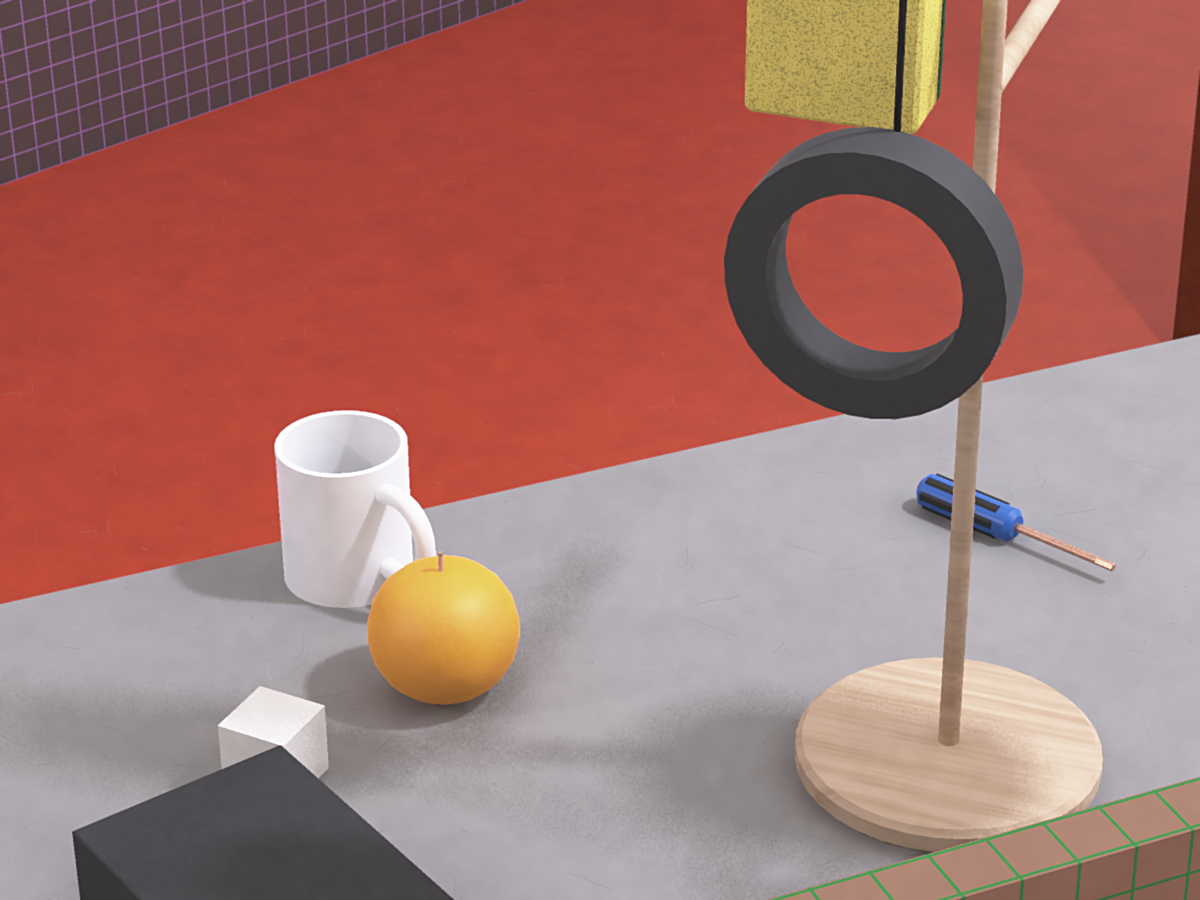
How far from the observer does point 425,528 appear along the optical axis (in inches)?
58.62

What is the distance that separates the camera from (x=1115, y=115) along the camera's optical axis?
438.6 centimetres

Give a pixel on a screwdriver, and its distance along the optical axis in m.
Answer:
[992, 516], 1.575 m

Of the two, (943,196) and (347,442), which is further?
(347,442)

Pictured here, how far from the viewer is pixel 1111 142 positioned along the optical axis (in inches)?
169.42

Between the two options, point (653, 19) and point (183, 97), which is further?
point (653, 19)

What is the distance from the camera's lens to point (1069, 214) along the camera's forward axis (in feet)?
13.447

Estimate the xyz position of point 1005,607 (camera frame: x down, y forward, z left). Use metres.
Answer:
(0.080, 1.527, -0.207)

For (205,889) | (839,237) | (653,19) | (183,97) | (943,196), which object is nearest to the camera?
(943,196)

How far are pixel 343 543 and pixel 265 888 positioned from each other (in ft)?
1.003

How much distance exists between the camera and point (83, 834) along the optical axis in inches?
49.99

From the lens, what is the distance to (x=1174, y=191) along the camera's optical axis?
416.0 cm

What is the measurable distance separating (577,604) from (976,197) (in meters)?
0.504

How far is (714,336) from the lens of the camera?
379.9cm

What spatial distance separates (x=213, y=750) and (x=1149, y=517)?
0.521 m

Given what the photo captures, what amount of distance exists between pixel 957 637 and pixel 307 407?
2.340 m

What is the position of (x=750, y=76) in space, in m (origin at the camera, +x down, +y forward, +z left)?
(-0.154, 1.232, -0.062)

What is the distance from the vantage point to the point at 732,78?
14.809 ft
